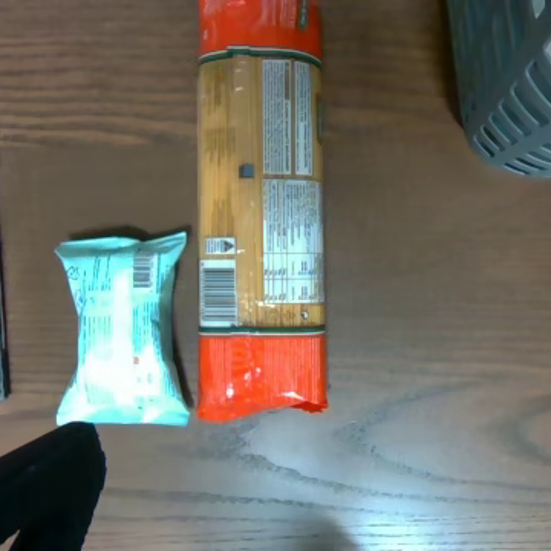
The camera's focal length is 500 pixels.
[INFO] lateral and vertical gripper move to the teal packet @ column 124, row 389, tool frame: left by 13.6 centimetres; down by 13.4 centimetres
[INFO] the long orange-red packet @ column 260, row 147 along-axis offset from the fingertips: 25.1 centimetres
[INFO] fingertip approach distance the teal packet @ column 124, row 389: 18.3 centimetres
